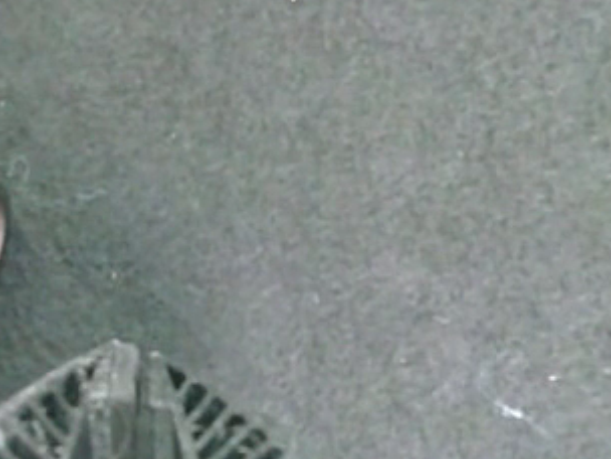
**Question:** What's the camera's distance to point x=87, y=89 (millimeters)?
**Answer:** I'd estimate 146 millimeters.

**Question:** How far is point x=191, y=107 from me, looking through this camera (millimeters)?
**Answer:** Close to 147 millimeters.

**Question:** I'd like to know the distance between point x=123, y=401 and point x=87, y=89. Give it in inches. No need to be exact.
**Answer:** 2 inches

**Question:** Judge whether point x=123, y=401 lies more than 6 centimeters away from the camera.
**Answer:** yes

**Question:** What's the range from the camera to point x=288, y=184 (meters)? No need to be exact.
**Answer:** The camera is 0.15 meters from point x=288, y=184.

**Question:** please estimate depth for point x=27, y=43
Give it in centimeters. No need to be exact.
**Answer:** Estimated at 15 centimeters.

